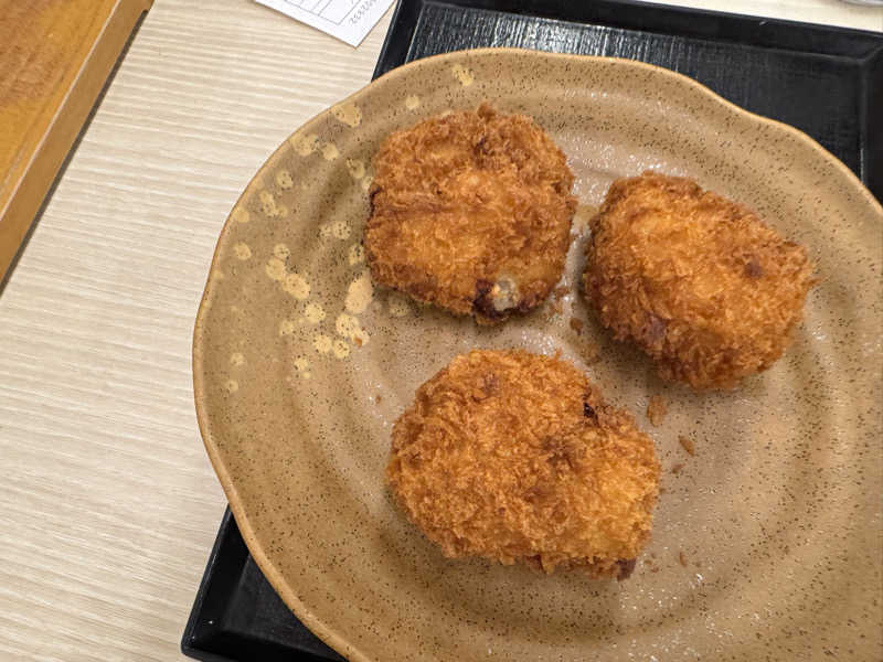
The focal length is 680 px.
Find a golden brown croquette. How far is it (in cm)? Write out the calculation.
Location: (523, 467)
Edges: (400, 418), (651, 518)
Apparent span = √((651 - 400)² + (518 - 418)²) = 270 px
Physical span ≈ 7.2 cm
Distance = focal length · physical span / apparent span = 680 · 7.2 / 270 = 18.1 cm
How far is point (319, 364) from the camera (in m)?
0.21
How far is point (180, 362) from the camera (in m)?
0.25
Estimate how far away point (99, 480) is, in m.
0.23
